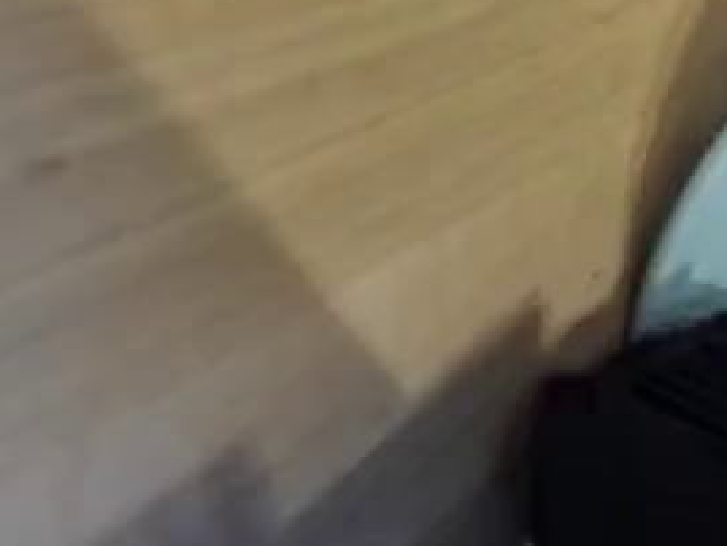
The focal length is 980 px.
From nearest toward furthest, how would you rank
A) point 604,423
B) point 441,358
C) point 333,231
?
point 333,231, point 441,358, point 604,423

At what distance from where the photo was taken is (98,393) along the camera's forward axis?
0.282ft

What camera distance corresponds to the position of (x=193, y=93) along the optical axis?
8.5 centimetres

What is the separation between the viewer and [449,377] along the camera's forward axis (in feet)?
0.429

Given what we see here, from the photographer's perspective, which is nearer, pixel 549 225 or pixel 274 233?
pixel 274 233

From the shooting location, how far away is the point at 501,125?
124 mm

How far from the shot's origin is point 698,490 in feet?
0.439

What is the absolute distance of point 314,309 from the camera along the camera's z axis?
10.5 centimetres

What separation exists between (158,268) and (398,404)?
4.4 cm

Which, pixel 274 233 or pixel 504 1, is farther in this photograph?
pixel 504 1

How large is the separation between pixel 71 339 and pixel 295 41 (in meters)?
0.033

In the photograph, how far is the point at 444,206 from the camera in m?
0.119

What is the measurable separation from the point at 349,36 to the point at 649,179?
0.240ft

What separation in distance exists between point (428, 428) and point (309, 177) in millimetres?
45

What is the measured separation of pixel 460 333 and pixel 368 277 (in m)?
0.024

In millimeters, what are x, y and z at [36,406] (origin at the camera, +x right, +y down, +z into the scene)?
(-25, 10, 81)

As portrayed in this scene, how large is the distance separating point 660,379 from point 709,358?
1.1cm

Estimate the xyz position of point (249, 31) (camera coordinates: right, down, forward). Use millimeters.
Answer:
(-10, -21, 88)

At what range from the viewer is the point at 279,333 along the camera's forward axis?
0.102m

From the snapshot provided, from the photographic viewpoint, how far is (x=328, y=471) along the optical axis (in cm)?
11.5

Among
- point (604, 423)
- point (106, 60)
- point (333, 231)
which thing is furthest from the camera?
point (604, 423)

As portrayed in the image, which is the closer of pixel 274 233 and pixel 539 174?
pixel 274 233

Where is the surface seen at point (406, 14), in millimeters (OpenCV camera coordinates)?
(5, -27, 104)
